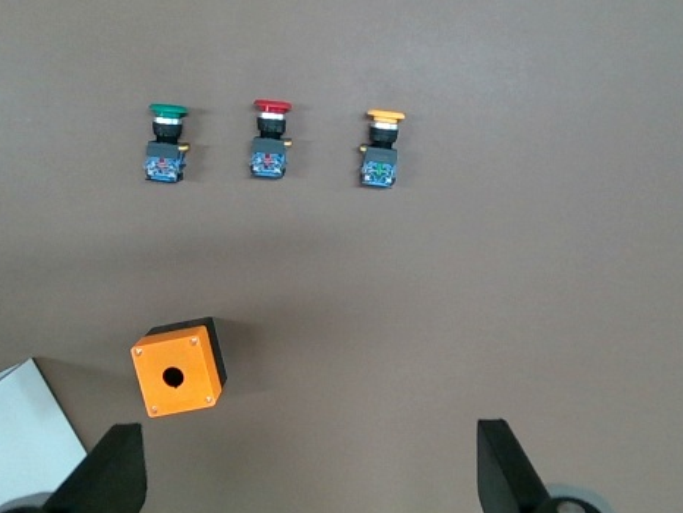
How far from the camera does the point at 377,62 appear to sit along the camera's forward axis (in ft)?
1.898

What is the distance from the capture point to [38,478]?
57.1cm

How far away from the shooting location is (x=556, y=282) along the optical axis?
0.626 m

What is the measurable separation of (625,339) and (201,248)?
19.05 inches

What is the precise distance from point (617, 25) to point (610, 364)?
0.370 meters

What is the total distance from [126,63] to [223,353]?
1.079 feet

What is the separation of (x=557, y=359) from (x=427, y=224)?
217mm

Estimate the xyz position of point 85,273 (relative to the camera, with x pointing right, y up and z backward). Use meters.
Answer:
(-0.281, -0.018, -0.626)

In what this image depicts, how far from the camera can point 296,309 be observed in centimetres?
63.4

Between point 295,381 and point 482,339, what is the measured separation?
0.217 meters

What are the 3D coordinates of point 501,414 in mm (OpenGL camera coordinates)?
(185, -181, -659)

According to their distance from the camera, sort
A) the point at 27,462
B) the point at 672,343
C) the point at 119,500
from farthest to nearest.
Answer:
the point at 672,343, the point at 27,462, the point at 119,500

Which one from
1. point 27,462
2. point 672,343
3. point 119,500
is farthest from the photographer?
point 672,343

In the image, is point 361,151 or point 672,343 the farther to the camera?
point 672,343

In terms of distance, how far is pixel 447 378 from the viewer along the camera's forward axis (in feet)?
2.134

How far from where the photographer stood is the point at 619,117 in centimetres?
58.8

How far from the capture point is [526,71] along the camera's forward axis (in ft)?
1.899

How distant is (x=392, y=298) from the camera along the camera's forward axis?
2.069 ft

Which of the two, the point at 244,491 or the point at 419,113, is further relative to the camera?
the point at 244,491

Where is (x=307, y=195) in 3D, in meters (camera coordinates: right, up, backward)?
(-0.037, 0.066, -0.608)

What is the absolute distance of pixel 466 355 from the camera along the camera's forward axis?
0.644 meters

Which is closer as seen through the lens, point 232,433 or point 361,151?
point 361,151

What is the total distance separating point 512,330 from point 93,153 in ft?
1.628
